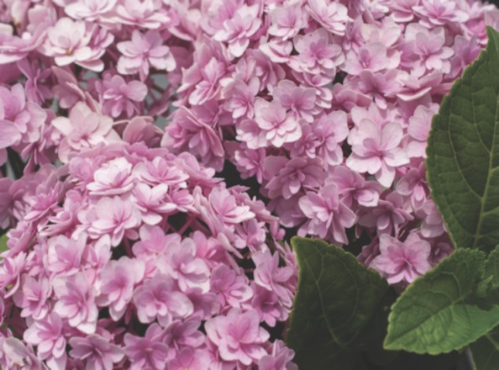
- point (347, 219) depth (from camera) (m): 0.607
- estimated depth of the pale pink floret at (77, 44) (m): 0.666
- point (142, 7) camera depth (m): 0.677
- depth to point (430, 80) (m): 0.622
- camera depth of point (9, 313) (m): 0.591
